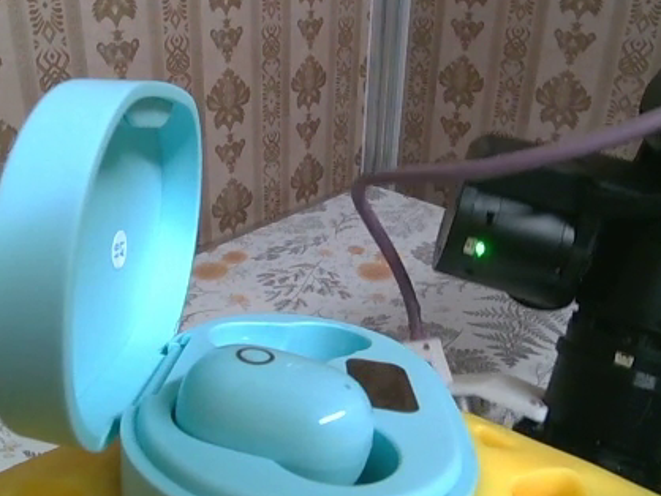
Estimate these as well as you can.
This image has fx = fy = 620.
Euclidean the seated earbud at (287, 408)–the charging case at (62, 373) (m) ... 0.02
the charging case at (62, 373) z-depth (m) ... 0.05
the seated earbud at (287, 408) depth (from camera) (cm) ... 6
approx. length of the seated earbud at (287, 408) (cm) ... 2
